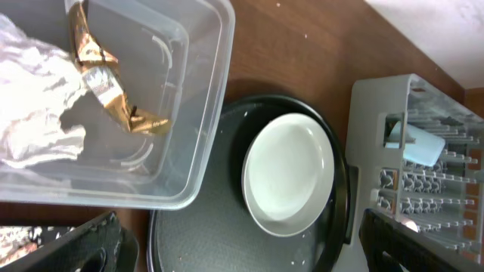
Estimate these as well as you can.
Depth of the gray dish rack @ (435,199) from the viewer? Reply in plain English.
About 63.9 cm from the camera.

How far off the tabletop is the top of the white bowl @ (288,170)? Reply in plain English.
Its top is 2.0 cm up.

